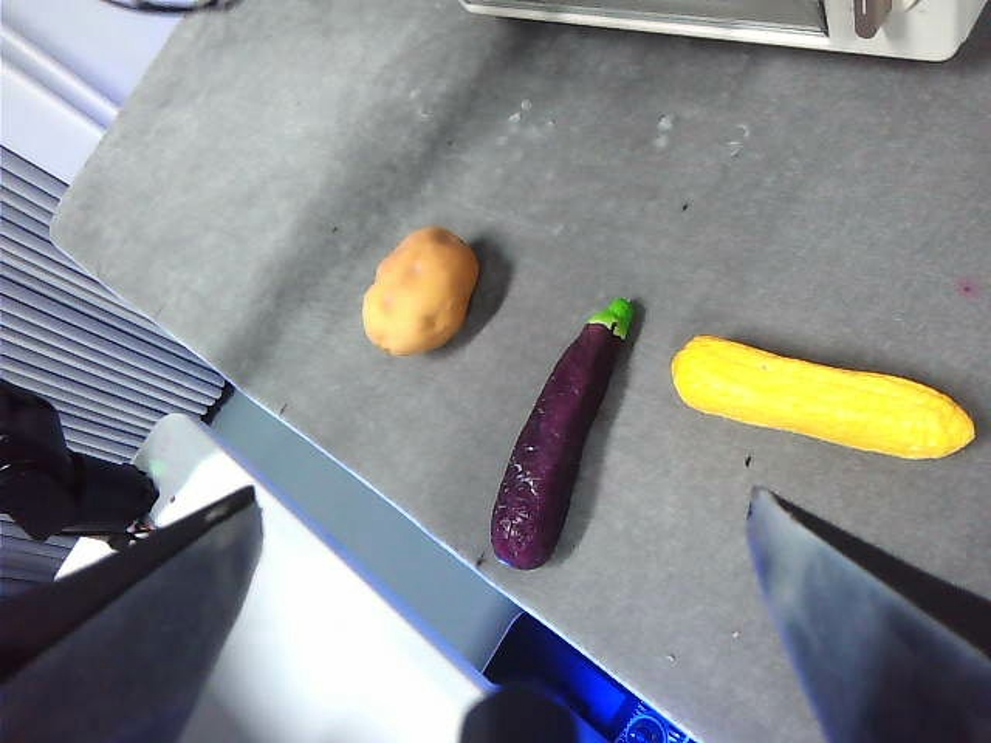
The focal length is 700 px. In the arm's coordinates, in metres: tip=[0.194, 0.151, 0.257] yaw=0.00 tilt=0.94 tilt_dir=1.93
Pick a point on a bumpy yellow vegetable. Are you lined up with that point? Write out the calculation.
Bumpy yellow vegetable: at (869, 410)
Where the gripper would land if it went straight down: (729, 647)
Error right in the picture ~ 0.080 m
Error up in the picture ~ 0.089 m
Picture right, in the arm's axes = (cos(yaw), sin(yaw)) = (cos(0.00), sin(0.00)) = (1.000, 0.000)
Picture up, in the arm's axes = (-sin(yaw), cos(yaw)) = (0.000, 1.000)
Move = error right * picture right + error up * picture up = 0.080 * (1.000, 0.000) + 0.089 * (0.000, 1.000) = (0.080, 0.089) m
Goal = tip + move = (0.194, 0.151) + (0.080, 0.089) = (0.274, 0.240) m
Length of the move = sqrt(0.080**2 + 0.089**2) = 0.120 m
Lined up (within 0.02 m)? 0.120 >= 0.02, so no
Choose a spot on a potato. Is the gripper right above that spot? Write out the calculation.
Potato: at (414, 308)
Where the gripper would land if it went straight down: (729, 647)
Error right in the picture ~ -0.161 m
Error up in the picture ~ 0.206 m
Picture right, in the arm's axes = (cos(yaw), sin(yaw)) = (cos(0.00), sin(0.00)) = (1.000, 0.000)
Picture up, in the arm's axes = (-sin(yaw), cos(yaw)) = (0.000, 1.000)
Move = error right * picture right + error up * picture up = -0.161 * (1.000, 0.000) + 0.206 * (0.000, 1.000) = (-0.161, 0.206) m
Goal = tip + move = (0.194, 0.151) + (-0.161, 0.206) = (0.033, 0.357) m
Length of the move = sqrt((-0.161)**2 + 0.206**2) = 0.261 m
Lined up (within 0.02 m)? 0.261 >= 0.02, so no
